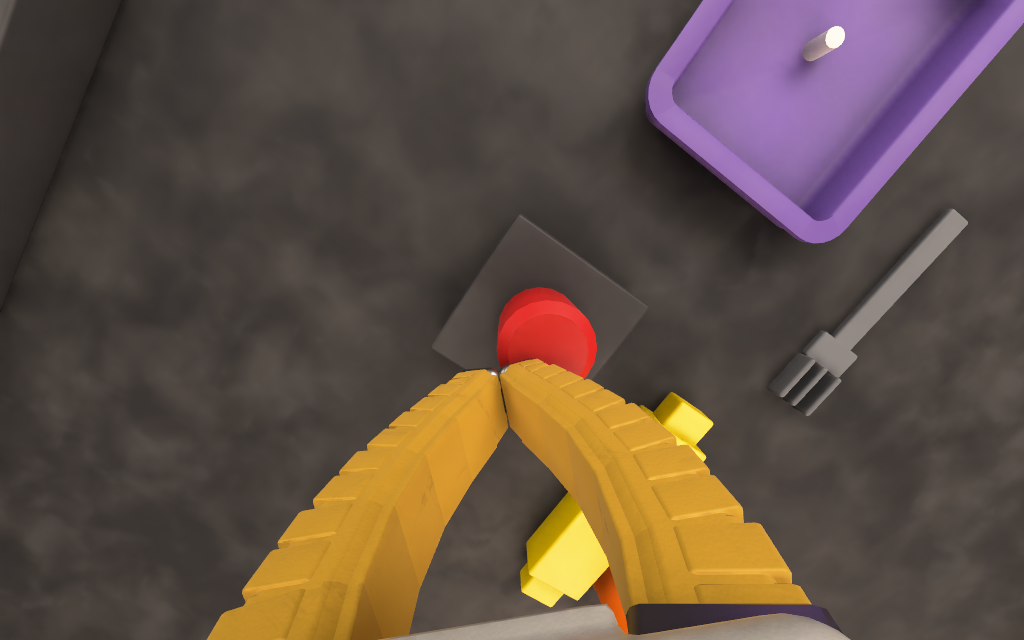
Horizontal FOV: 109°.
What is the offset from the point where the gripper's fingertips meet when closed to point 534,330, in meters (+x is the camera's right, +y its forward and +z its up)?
(0.013, -0.004, 0.029)

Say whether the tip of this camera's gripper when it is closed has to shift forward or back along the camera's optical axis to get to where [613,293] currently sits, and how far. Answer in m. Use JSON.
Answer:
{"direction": "forward", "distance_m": 0.038}

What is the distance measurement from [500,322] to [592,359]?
0.161 ft

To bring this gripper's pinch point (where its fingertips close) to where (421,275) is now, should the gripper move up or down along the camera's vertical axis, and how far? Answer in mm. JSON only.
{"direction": "up", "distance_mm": 62}

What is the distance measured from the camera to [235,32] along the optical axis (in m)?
0.201

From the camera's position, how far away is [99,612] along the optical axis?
0.290 meters

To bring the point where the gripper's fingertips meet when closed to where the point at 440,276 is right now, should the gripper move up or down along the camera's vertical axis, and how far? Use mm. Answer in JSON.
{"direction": "up", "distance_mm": 61}

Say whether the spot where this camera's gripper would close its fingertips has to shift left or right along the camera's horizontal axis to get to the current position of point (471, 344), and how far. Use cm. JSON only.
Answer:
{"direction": "left", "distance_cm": 1.9}

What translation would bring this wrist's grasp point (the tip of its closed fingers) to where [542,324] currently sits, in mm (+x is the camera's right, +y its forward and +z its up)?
(17, -5, 32)

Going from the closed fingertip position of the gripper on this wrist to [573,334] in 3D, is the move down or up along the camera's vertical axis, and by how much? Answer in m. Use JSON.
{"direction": "up", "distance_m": 0.027}

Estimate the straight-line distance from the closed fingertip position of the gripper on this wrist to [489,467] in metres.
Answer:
0.126

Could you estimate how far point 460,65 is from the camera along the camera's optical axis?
206 mm

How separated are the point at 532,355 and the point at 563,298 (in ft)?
0.116

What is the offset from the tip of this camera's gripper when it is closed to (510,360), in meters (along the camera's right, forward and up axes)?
(0.003, -0.001, 0.015)

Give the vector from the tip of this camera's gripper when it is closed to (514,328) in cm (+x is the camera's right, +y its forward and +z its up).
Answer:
(0.5, -0.4, 3.0)

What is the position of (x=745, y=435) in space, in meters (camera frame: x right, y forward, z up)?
(0.168, 0.264, -0.083)

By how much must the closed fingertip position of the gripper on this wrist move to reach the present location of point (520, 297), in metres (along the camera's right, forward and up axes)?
(0.008, 0.023, 0.045)

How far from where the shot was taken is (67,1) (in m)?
0.177

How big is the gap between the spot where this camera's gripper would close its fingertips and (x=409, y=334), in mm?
103
